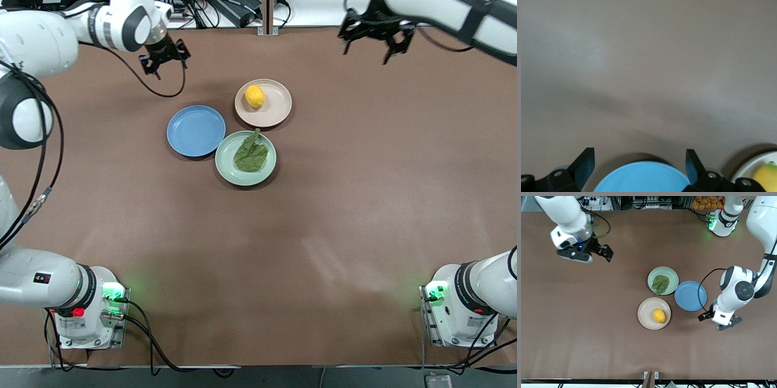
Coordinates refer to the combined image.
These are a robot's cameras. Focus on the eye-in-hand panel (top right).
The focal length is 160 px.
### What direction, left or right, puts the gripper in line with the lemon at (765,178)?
right

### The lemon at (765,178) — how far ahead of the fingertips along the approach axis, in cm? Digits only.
10.6

